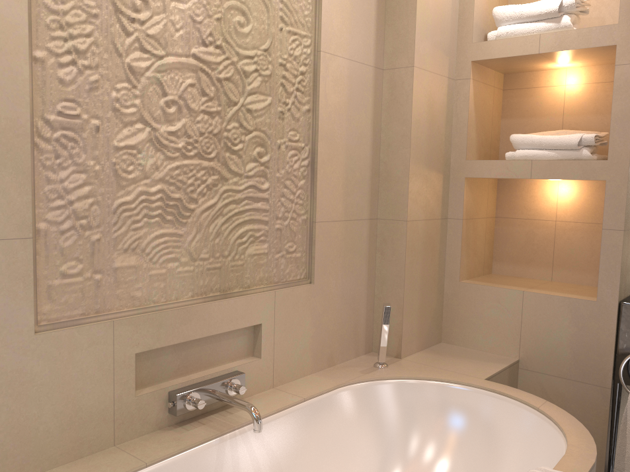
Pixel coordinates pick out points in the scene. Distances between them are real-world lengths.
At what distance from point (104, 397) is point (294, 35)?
4.48 ft

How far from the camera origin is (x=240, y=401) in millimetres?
1774

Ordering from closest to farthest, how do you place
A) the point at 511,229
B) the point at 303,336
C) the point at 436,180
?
the point at 303,336 → the point at 436,180 → the point at 511,229

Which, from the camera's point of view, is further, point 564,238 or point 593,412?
point 564,238

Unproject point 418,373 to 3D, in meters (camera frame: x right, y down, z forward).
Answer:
(0.42, 0.55, 2.35)

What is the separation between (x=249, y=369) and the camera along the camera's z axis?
6.69 ft

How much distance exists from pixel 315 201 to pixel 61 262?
999mm

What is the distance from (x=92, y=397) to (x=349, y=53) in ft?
5.11

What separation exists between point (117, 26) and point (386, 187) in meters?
1.32

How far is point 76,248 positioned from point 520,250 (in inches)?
84.9

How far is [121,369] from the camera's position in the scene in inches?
64.9

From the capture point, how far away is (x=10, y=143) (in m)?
1.37

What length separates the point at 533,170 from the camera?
2.49m

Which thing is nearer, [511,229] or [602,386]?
[602,386]

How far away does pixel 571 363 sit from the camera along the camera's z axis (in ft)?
7.98

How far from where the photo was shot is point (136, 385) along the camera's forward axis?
174 centimetres

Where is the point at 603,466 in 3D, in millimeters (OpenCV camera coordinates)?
(1179, 942, 2372)

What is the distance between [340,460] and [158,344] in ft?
2.66

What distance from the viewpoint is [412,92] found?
7.97ft

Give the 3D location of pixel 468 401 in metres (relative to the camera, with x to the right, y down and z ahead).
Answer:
(0.59, 0.63, 2.23)

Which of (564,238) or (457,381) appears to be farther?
(564,238)

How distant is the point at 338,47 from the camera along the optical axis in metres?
2.27

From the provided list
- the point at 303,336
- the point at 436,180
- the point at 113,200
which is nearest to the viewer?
the point at 113,200
